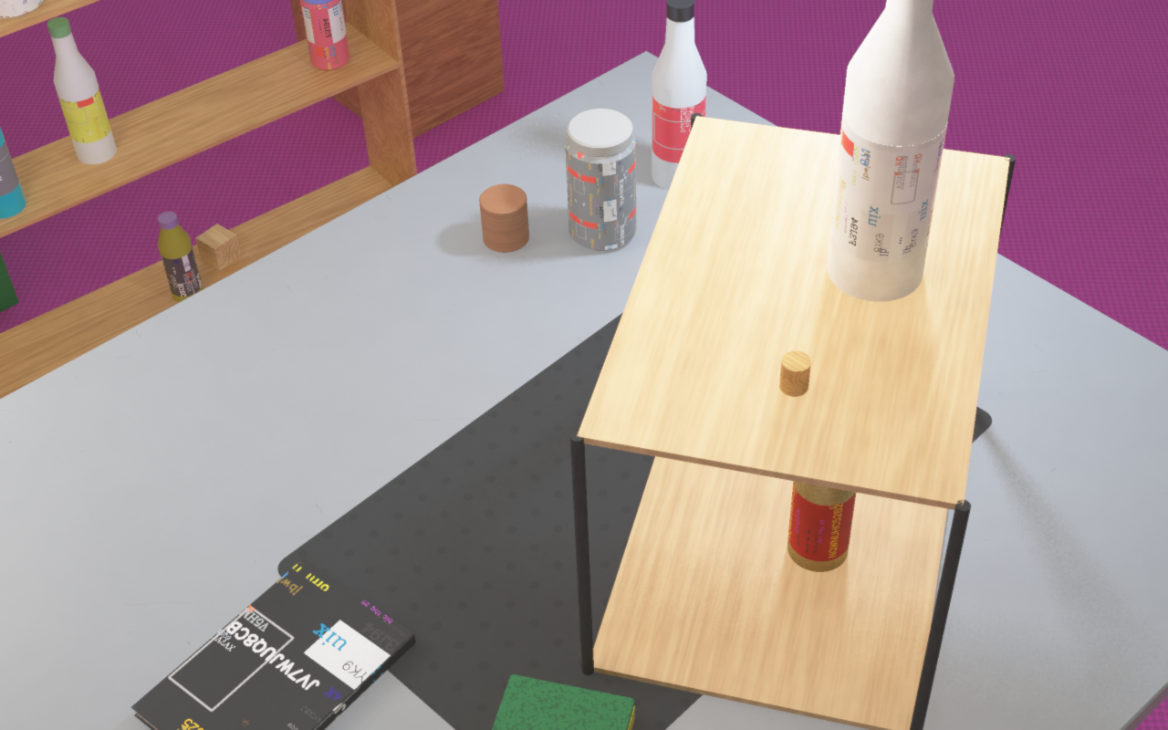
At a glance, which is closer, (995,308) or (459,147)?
(995,308)

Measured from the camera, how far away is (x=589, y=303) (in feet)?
5.536

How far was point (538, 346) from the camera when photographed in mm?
1642

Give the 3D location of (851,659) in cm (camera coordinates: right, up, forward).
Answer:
(22.7, -24.9, 134.5)

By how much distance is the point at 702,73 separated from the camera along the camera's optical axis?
1731mm

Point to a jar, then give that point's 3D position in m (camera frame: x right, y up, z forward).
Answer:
(600, 179), at (0.018, 0.196, 1.672)

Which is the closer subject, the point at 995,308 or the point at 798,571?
the point at 798,571

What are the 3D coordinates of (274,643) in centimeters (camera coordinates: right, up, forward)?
(-26.7, -24.0, 136.6)

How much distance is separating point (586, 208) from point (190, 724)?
693mm

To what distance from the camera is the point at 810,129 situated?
11.363 ft

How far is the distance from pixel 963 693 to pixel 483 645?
40.8 cm

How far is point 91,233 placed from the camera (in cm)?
327.8

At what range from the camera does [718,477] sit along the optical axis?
4.907ft

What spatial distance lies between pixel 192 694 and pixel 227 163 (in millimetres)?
2265

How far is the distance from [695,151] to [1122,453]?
512 mm

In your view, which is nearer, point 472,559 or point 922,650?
point 922,650

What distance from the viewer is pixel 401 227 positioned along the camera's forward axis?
1.788 meters

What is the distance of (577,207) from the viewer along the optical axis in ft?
5.620
